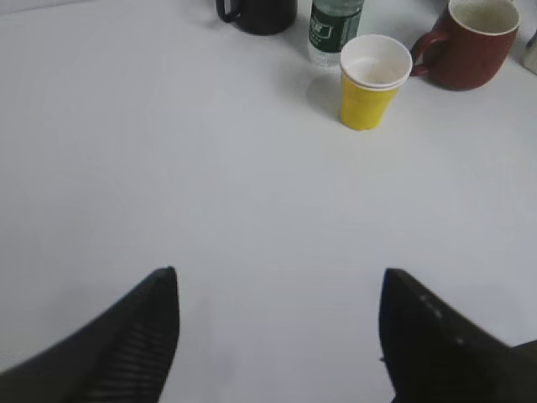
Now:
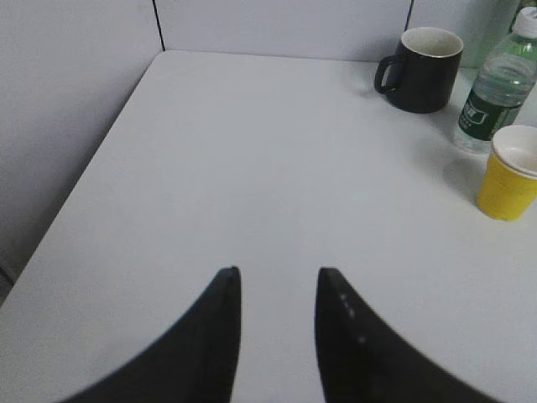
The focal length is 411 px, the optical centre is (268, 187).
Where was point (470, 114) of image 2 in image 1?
[317, 30]
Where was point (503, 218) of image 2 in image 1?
[366, 128]
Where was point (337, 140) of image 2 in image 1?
[197, 87]
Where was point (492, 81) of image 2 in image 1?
out of view
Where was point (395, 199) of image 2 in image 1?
[268, 137]
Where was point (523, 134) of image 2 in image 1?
[366, 43]
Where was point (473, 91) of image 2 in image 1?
[314, 4]
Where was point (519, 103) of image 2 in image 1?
[358, 9]
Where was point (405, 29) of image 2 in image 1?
out of view
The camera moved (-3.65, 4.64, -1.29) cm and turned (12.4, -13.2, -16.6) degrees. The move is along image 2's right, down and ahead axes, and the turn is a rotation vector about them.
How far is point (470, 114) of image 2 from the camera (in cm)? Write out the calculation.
In image 1: (317, 30)
Lens distortion: small
Corrected for the turn = (317, 30) rotated by (-12.4, 13.2, 16.6) degrees = (443, 152)
Shift in y = 152 - 114 = 38 px
Pixels from centre = 152 - 187 = -35 px
Depth = (focal length * move down - pixels from centre * move ahead) / shift = (411 * 4.64 - (-35) * (-1.29)) / 38 = (1907.04 - 45.15) / 38 = 1861.89 / 38 = 49.0 cm
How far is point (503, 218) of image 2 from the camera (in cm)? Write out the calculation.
In image 1: (366, 128)
Lens distortion: small
Corrected for the turn = (366, 128) rotated by (-12.4, 13.2, 16.6) degrees = (474, 263)
Shift in y = 263 - 218 = 45 px
Pixels from centre = 263 - 187 = 76 px
Depth = (focal length * move down - pixels from centre * move ahead) / shift = (411 * 4.64 - 76 * (-1.29)) / 45 = (1907.04 - (-98.04)) / 45 = 2005.08 / 45 = 44.6 cm
